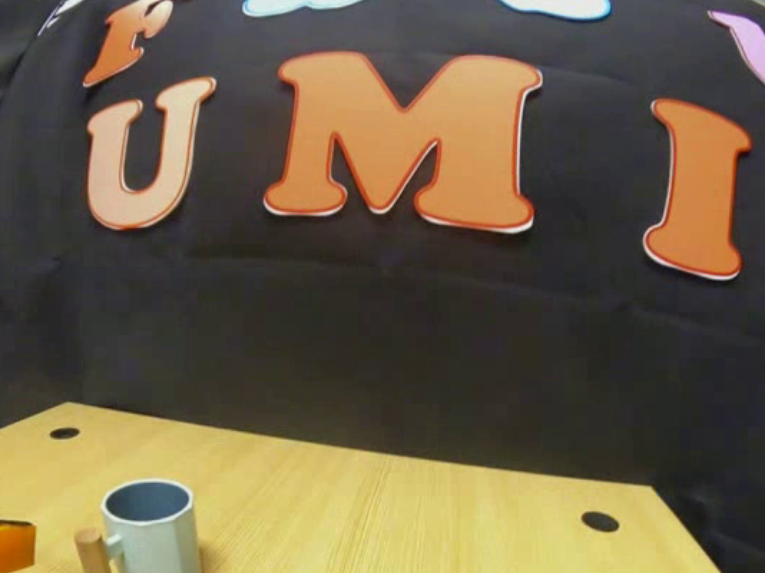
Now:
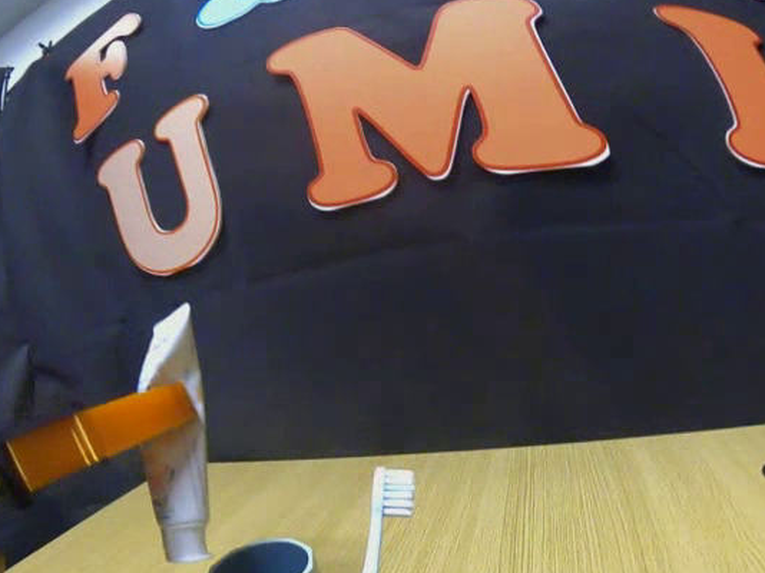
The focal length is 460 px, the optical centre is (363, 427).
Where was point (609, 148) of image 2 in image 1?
[533, 221]
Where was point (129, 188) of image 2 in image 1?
[112, 142]
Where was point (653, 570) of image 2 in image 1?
[464, 569]
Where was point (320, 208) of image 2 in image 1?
[270, 209]
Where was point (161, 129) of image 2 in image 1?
[163, 98]
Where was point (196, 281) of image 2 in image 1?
[139, 242]
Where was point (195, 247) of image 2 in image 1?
[150, 212]
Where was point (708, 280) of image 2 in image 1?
[584, 348]
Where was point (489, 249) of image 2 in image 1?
[400, 282]
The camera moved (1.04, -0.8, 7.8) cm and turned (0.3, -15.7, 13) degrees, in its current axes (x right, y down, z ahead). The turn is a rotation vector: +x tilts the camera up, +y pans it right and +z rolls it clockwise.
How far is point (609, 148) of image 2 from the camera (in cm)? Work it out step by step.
Same point in image 1: (533, 221)
Lens distortion: too large to triangulate
Depth ≈ 36.1 cm
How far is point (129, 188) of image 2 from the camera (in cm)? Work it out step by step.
Same point in image 1: (112, 142)
Lens distortion: too large to triangulate
Depth ≈ 60.9 cm
